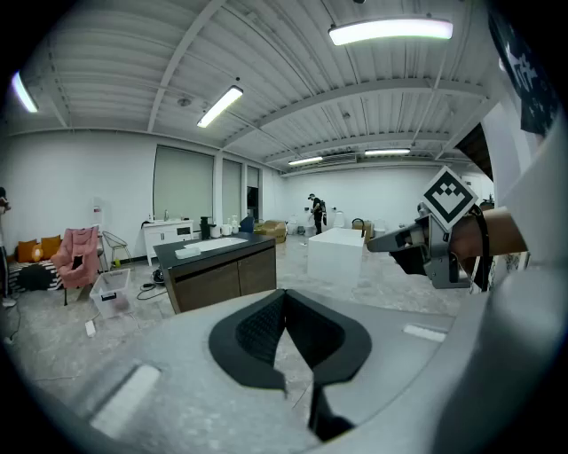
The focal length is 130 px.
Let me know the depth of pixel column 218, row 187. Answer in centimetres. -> Pixel column 218, row 187 appears at a camera distance of 352.2 centimetres.
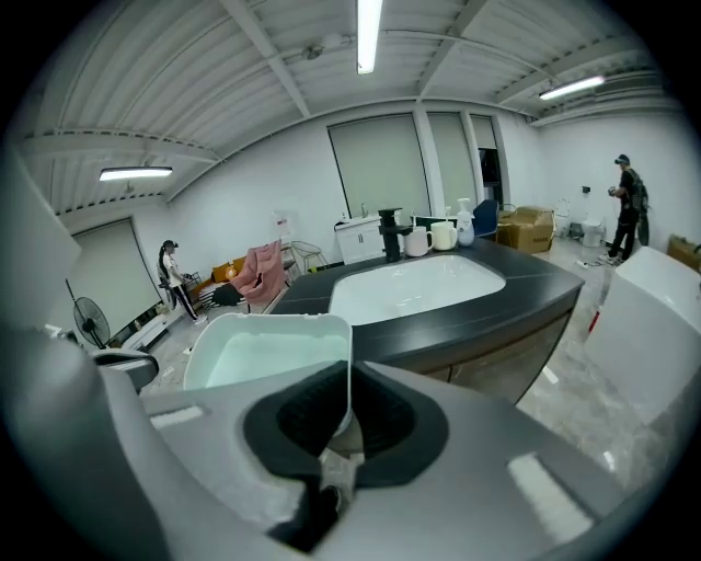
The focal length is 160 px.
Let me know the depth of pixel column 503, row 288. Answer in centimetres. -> Pixel column 503, row 288 appears at a camera distance of 28.0 centimetres.
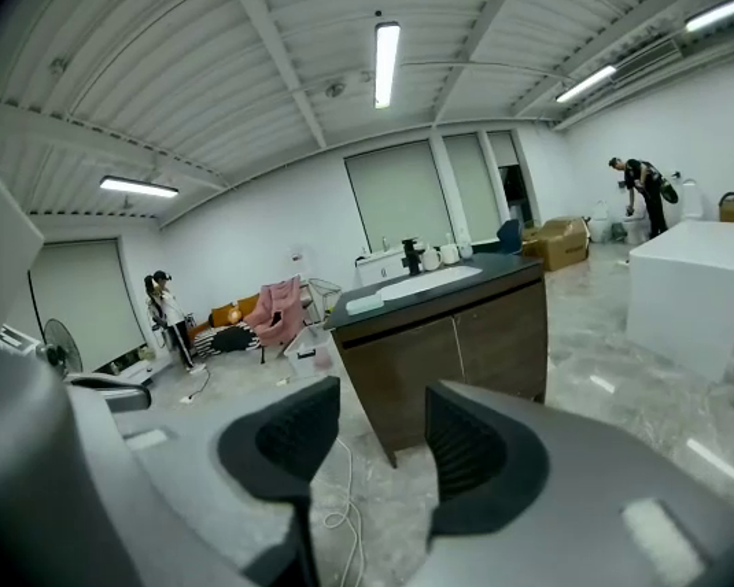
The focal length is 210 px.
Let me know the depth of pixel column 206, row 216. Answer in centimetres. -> Pixel column 206, row 216 appears at a camera distance of 329.8 centimetres.
